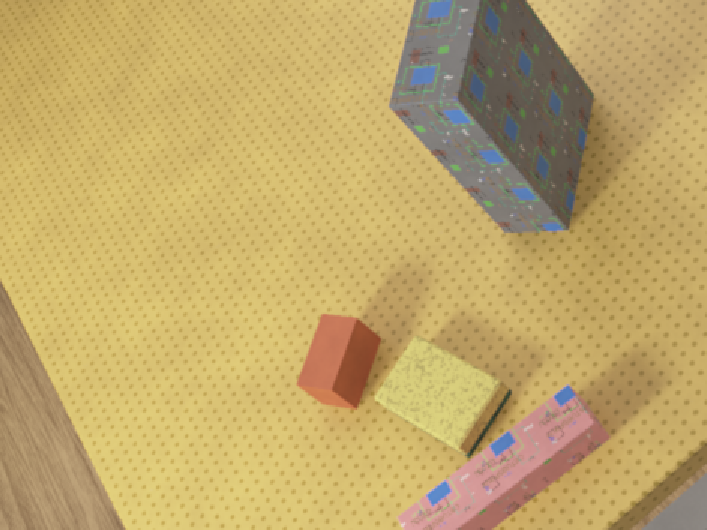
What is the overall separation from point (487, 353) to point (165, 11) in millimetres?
668

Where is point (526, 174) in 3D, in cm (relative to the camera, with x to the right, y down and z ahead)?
(14.6, -7.6, 132.3)

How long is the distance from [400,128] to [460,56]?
12.23 inches

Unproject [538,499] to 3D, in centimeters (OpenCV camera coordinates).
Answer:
(15.2, 19.3, 128.6)

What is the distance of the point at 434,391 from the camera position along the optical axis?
135.7 centimetres

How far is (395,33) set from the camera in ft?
5.305

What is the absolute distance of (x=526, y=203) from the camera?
136.3cm

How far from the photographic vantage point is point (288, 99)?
165.2 centimetres

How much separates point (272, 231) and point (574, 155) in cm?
33.4

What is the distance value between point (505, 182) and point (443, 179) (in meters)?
0.165

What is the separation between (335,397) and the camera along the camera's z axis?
4.611 feet

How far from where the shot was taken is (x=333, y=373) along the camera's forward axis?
139.6 cm

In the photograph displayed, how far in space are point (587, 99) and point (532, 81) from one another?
0.114m

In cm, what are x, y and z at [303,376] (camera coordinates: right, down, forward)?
(-4.4, 9.9, 141.2)

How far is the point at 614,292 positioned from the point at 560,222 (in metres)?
0.085

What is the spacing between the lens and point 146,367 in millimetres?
1580

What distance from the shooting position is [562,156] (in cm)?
138.4

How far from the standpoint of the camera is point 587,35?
148.5 centimetres
